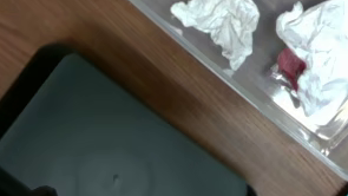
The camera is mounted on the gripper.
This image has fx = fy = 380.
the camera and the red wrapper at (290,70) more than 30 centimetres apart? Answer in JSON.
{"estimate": true}
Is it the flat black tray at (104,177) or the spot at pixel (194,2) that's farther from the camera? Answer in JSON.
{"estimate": "flat black tray at (104,177)"}
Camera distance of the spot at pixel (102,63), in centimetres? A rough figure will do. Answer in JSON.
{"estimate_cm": 43}
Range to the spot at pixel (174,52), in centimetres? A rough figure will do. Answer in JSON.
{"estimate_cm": 42}
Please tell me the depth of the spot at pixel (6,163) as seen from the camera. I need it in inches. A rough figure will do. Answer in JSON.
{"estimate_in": 18}
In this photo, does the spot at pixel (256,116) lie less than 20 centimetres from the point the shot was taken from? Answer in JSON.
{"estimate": false}
